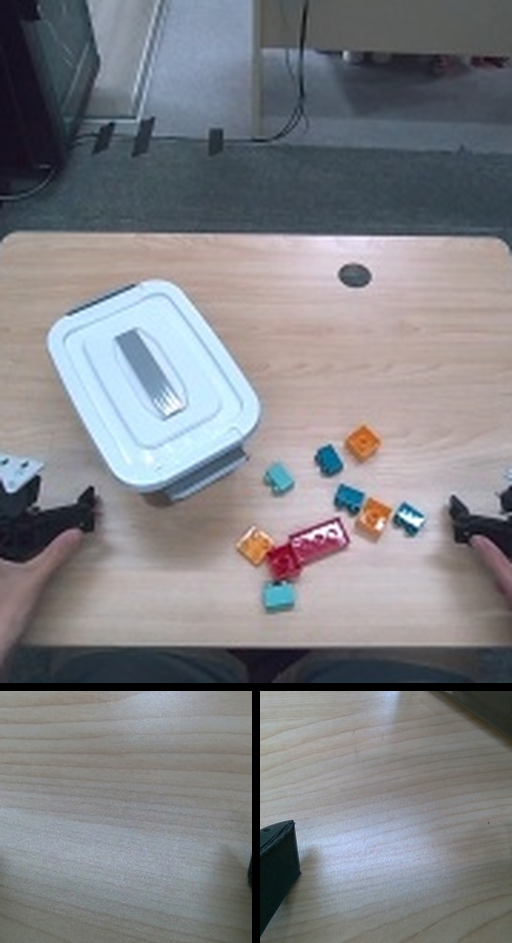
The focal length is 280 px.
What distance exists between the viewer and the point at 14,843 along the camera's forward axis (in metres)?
0.097

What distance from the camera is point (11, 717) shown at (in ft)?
0.399

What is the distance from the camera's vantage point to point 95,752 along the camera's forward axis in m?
0.118

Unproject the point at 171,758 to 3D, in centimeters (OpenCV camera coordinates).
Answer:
(1.9, -2.5, 12.2)

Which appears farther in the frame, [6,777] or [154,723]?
[154,723]

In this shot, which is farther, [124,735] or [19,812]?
[124,735]

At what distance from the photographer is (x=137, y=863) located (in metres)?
0.100

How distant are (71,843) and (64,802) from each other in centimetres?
1.7

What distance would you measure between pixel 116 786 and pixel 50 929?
0.189ft

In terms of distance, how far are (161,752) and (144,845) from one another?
0.044 m

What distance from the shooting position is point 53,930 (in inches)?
3.43

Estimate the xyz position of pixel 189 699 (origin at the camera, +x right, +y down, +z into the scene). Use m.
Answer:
(0.030, -0.057, 0.138)

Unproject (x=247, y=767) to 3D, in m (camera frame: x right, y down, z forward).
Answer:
(0.050, -0.021, 0.124)

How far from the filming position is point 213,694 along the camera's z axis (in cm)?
14.1

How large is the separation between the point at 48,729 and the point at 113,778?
3.9 centimetres

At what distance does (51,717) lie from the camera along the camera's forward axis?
0.407ft

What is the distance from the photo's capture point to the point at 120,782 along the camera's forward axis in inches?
4.47

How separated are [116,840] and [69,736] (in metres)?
0.052

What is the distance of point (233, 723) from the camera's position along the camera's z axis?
0.134m

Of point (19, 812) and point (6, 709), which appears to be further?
point (6, 709)

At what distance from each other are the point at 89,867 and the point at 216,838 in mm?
48
